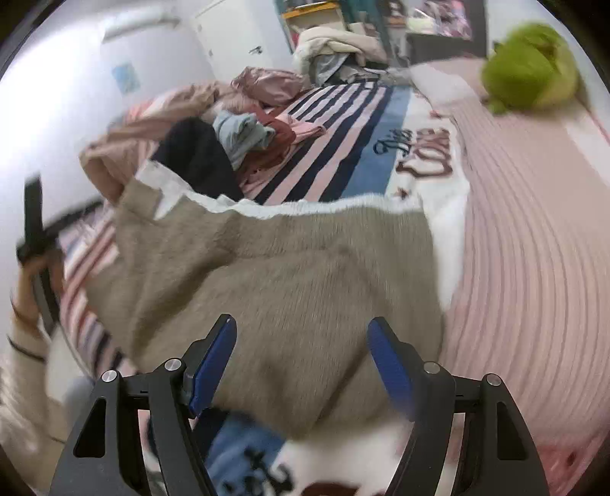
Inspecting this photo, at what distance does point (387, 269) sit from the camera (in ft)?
0.581

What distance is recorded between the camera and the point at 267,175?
44.4 cm

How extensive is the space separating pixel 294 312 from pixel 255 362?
43mm

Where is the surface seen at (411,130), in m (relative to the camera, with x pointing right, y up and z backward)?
(0.248, 0.289, -0.432)

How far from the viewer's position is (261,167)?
0.447 m

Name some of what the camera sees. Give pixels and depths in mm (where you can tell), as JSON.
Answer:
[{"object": "green plush toy", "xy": [530, 68]}, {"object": "striped blanket", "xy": [335, 145], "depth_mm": 462}, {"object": "navy garment", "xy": [194, 156], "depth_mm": 361}]

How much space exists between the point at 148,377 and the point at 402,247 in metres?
0.204

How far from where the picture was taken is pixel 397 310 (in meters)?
0.155

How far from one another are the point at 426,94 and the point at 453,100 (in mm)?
169

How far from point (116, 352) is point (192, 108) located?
0.935 meters

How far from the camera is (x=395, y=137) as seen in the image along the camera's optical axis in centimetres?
42.4

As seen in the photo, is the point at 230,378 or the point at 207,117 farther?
the point at 207,117

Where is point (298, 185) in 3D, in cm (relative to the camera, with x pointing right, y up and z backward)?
(-0.5, 12.5, -39.0)

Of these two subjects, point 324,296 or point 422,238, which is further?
point 422,238

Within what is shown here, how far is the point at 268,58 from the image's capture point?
2.207 meters

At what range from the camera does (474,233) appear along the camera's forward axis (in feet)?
0.667

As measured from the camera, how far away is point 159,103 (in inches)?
31.73

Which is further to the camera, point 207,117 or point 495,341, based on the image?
point 207,117
